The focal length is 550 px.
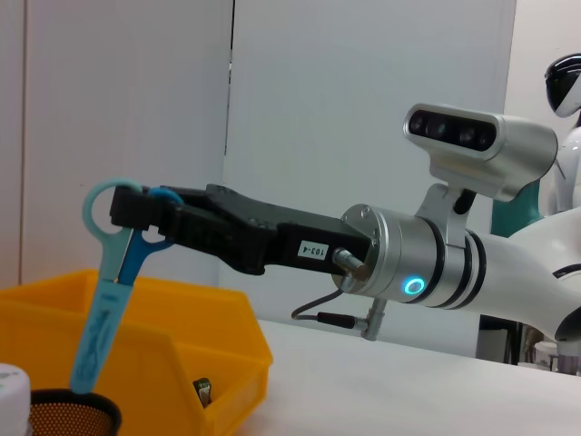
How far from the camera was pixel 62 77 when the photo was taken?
0.527 m

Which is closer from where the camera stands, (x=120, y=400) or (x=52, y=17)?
(x=120, y=400)

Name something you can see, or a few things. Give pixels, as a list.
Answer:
- scissors (107, 282)

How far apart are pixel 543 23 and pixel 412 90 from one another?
175.8 centimetres

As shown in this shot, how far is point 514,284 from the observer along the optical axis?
39.1 cm

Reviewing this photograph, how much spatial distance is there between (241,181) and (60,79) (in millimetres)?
374

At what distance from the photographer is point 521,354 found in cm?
230.6

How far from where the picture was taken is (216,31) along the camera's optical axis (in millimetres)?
797

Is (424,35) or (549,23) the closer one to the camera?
(424,35)

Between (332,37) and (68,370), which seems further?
(332,37)

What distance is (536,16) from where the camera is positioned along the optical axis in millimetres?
2203

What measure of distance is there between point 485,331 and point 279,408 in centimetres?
198.0

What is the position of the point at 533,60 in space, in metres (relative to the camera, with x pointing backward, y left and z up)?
(-2.221, -0.990, 0.637)

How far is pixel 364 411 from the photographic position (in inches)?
22.73

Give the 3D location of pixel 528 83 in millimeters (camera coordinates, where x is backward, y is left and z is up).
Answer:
(-2234, -978, 549)

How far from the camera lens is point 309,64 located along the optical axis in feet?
2.667

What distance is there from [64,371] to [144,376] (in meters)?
0.076

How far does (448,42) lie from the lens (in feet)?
2.476
